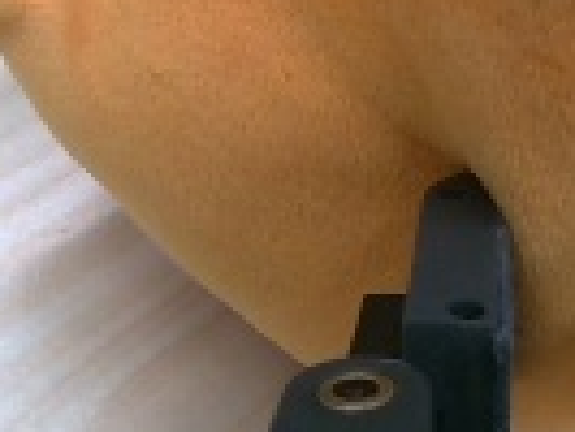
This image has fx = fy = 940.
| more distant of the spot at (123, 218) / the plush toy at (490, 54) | the spot at (123, 218) |
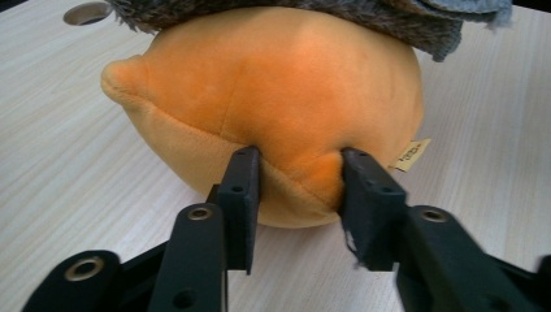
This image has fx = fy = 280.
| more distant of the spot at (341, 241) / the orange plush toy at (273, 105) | the spot at (341, 241) |
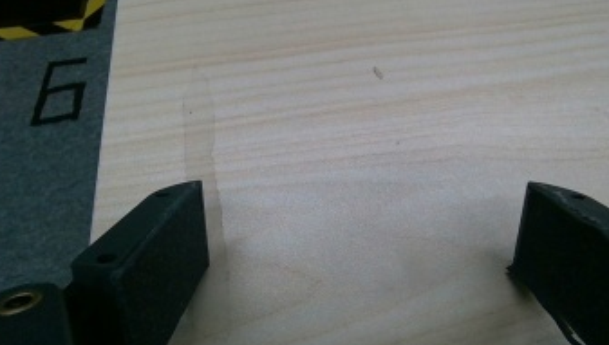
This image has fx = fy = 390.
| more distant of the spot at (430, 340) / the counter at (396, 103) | the counter at (396, 103) |
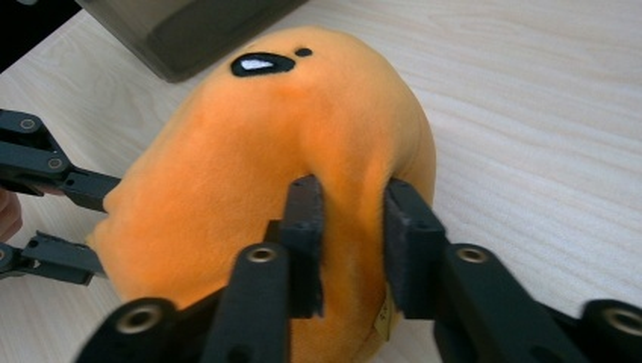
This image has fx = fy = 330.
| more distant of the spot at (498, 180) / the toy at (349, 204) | the spot at (498, 180) |
